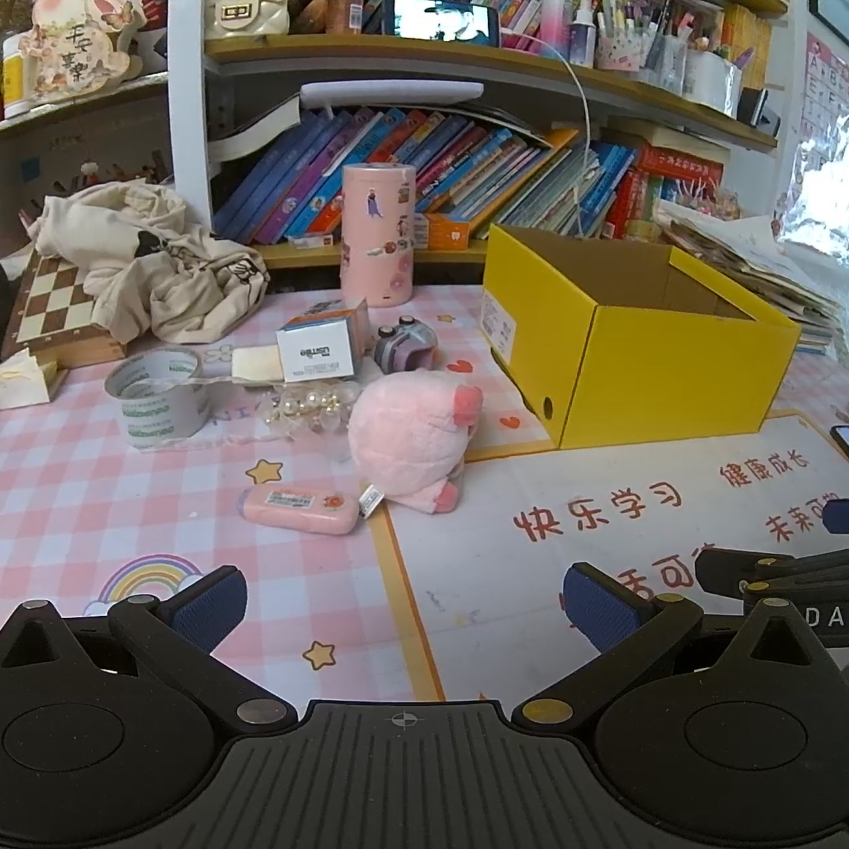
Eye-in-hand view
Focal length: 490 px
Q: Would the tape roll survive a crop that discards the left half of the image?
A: no
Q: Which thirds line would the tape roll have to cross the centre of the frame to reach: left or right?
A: right
